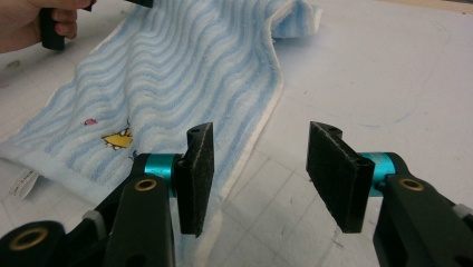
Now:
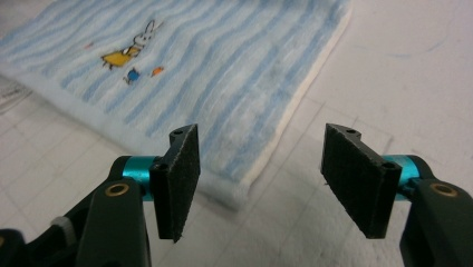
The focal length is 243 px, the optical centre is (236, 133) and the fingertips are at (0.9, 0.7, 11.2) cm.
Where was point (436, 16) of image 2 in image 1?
[407, 87]
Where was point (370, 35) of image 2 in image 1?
[345, 104]
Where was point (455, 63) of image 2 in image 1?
[420, 136]
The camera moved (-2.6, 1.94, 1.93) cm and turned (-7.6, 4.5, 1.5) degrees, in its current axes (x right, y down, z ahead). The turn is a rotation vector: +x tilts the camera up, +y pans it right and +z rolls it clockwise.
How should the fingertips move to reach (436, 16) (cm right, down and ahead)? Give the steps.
Match in image 1: (407, 87)
Lens distortion: small
Without the rotation = (407, 87) rotated by (7.6, -4.5, -1.5) degrees = (384, 52)
Parallax in x = 384 - 436 = -52 px
Pixels from centre = 384 - 236 = 148 px
Depth = (focal length · move right - pixels from centre · move ahead) / parallax = (243 · (-2.6) - 148 · 1.93) / (-52) = (-631.8 - 285.64) / (-52) = -917.44 / (-52) = 17.6 cm
Right of the camera ≈ 14.6 cm
Down from the camera ≈ -8.6 cm
Offset = (right, down, depth) - fingertips = (14.6, -8.6, 17.6) - (0.9, 0.7, 11.2) = (13.7, -9.3, 6.4) cm
Would the fingertips close on that exact spot? no
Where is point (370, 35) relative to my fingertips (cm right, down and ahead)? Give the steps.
Match in image 1: (345, 104)
Lens distortion: small
Without the rotation = (345, 104) rotated by (7.6, -4.5, -1.5) degrees = (324, 69)
Parallax in x = 324 - 370 = -46 px
Pixels from centre = 324 - 236 = 88 px
Depth = (focal length · move right - pixels from centre · move ahead) / parallax = (243 · (-2.6) - 88 · 1.93) / (-46) = (-631.8 - 169.84) / (-46) = -801.64 / (-46) = 17.4 cm
Right of the camera = (x - centre x) · depth / focal length = (370 - 236) · 17.4 / 243 = 9.6 cm
Down from the camera = (y - centre y) · depth / focal length = (35 - 133) · 17.4 / 243 = -7.0 cm
Offset = (right, down, depth) - fingertips = (9.6, -7.0, 17.4) - (0.9, 0.7, 11.2) = (8.7, -7.7, 6.2) cm
Would the fingertips close on that exact spot? no
